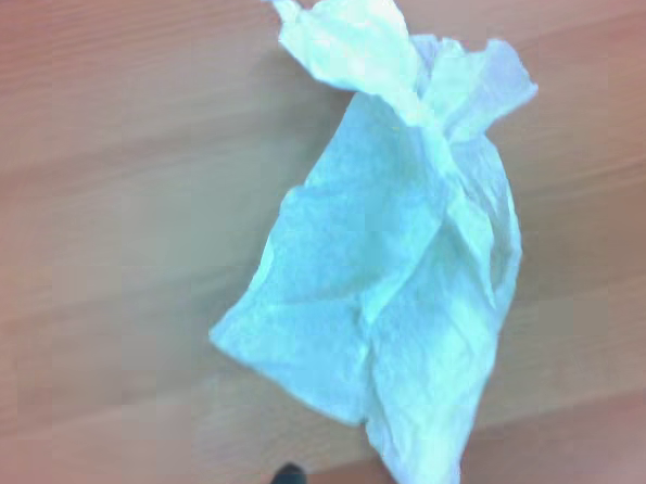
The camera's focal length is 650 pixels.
Prompt: How far is the spot at [372, 316] from me, looking through this camera, in cm?
Response: 24.3

Prompt: I need to know if the spot at [298, 325] is closer than 10cm to the camera. Answer yes or no.
Response: No

Prompt: Please verify whether the lens is less than 10cm from the tissue seen at [395, 271]. Answer yes or no. (Use "missing" if it's out of view.)
Response: No

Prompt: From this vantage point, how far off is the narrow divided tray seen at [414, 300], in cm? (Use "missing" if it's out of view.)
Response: missing

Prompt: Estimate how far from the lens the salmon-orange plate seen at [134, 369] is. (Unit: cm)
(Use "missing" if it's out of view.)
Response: missing

